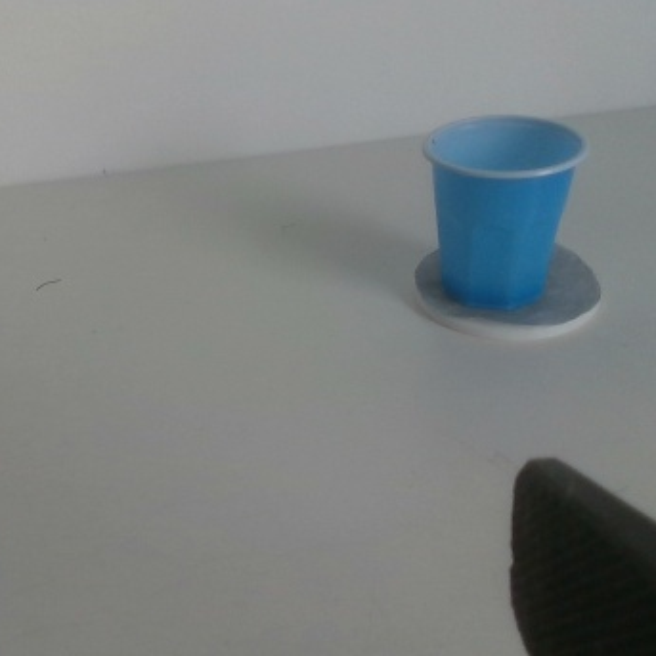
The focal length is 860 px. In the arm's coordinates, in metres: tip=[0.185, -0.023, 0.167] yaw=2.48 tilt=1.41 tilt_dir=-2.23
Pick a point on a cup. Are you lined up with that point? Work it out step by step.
Cup: at (500, 213)
Where the gripper would land if lowered vertically: below the picture
Offset right in the picture ≈ 0.119 m
Offset up in the picture ≈ 0.282 m
Picture right, in the arm's axes = (cos(yaw), sin(yaw)) = (cos(2.48), sin(2.48)) = (-0.789, 0.614)
Picture up, in the arm's axes = (-sin(yaw), cos(yaw)) = (-0.614, -0.789)
Move = offset right × picture right + offset up × picture up = 0.119 × (-0.789, 0.614) + 0.282 × (-0.614, -0.789) = (-0.267, -0.149) m
New position = tip + move = (0.185, -0.023) + (-0.267, -0.149) = (-0.082, -0.172) m
Length of the move = √((-0.267)² + (-0.149)²) = 0.306 m
Lined up (within 0.02 m)? 0.306 ≥ 0.02, so no
